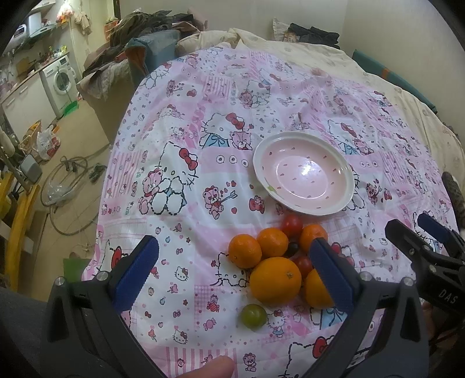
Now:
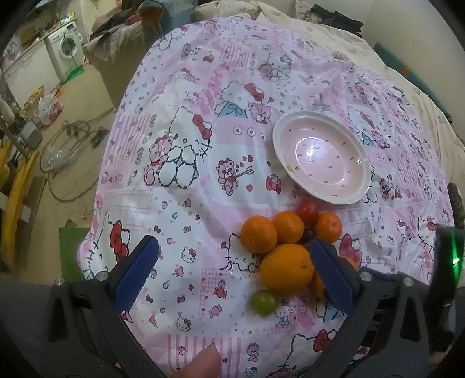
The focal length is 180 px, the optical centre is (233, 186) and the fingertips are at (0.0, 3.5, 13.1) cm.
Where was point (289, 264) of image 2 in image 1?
[275, 275]
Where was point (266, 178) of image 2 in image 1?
[249, 200]
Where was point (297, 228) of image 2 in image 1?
[281, 242]
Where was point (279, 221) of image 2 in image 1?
[262, 237]
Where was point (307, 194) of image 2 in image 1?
[289, 211]
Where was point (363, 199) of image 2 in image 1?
[349, 207]
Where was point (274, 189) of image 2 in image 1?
[257, 209]
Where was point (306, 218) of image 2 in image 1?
[290, 232]
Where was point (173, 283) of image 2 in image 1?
[169, 300]
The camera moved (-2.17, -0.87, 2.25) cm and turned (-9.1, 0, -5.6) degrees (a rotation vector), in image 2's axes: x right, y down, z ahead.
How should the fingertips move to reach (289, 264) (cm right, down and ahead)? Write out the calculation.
Same point in image 1: (275, 275)
Lens distortion: too large to triangulate
Depth by eye ≈ 16.8 cm
Right of the camera ≈ 5.8 cm
Down from the camera ≈ 8.1 cm
From the fingertips = (right, down, depth) - fingertips = (5.8, 8.1, 16.8) - (0.0, 3.5, 13.1) = (5.8, 4.6, 3.7) cm
Would the fingertips close on that exact spot? no
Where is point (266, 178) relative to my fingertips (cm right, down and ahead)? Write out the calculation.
Same point in image 1: (249, 200)
Lens distortion: small
Without the rotation = (249, 200) rotated by (9.1, 0, 5.6) degrees = (249, 173)
Shift in x = 249 - 266 = -17 px
Pixels from centre = 249 - 233 = 16 px
Depth = (focal length * move right - pixels from centre * move ahead) / shift = (180 * (-2.17) - 16 * 2.25) / (-17) = (-390.6 - 36) / (-17) = -426.6 / (-17) = 25.1 cm
Right of the camera = (x - centre x) * depth / focal length = (266 - 233) * 25.1 / 180 = 4.6 cm
Down from the camera = (y - centre y) * depth / focal length = (178 - 186) * 25.1 / 180 = -1.1 cm
From the fingertips = (right, down, depth) - fingertips = (4.6, -1.1, 25.1) - (0.0, 3.5, 13.1) = (4.6, -4.6, 12.0) cm
Would the fingertips close on that exact spot? no
